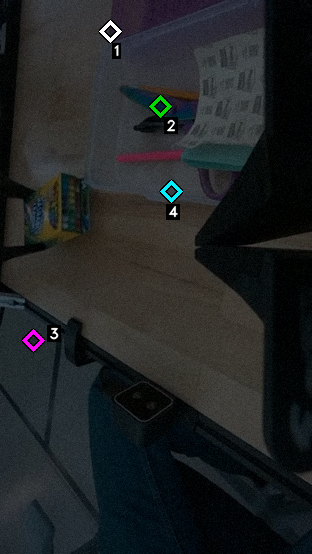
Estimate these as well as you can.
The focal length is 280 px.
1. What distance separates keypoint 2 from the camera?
25.1 centimetres
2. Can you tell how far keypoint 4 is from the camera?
26.7 centimetres
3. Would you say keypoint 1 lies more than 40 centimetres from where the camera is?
nope
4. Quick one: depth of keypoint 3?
217.7 centimetres
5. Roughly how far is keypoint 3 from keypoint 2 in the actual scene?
224.8 centimetres
